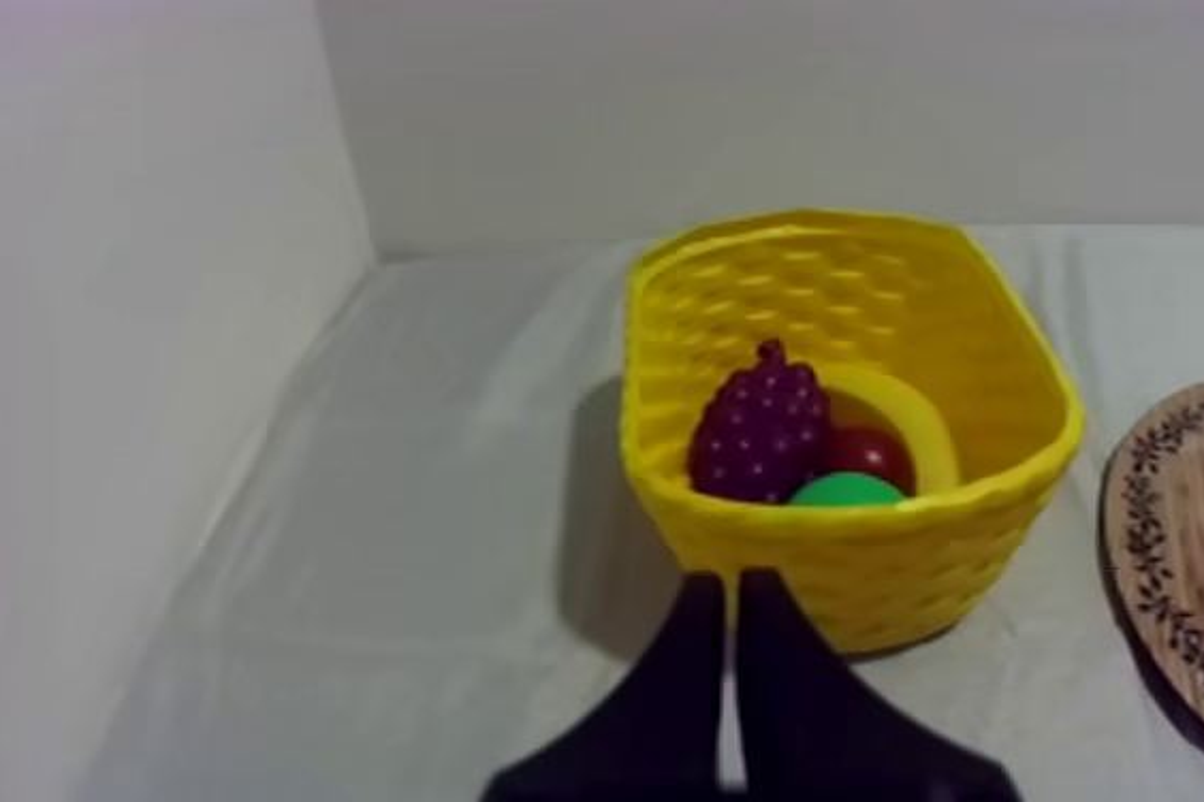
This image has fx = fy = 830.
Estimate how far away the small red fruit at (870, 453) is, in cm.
40.6
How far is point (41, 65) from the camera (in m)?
0.29
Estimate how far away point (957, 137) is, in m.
0.63
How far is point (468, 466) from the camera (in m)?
0.48
